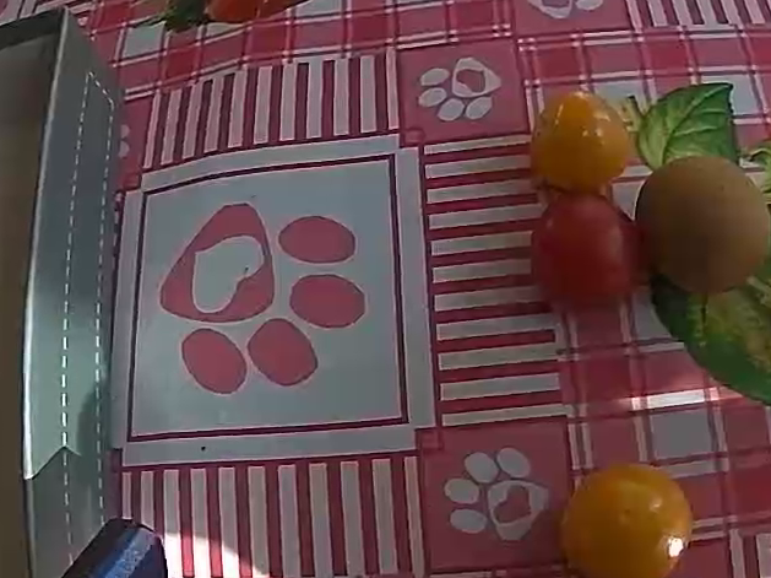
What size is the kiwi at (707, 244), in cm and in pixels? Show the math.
Real size ≈ 2.7 cm
Edges: (690, 157), (718, 294)
Size in the image = sqrt((718 - 690)^2 + (294 - 157)^2) = 140 px
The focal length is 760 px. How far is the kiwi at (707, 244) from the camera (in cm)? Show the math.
Distance from the camera = focal length * real size / size in the image = 760 * 2.7 / 140 = 14.7 cm
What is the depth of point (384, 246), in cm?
16.5
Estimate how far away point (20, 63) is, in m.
0.161
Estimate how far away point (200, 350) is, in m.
0.159
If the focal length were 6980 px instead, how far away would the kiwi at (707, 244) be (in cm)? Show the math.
Distance from the camera = focal length * real size / size in the image = 6980 * 2.7 / 140 = 134.6 cm
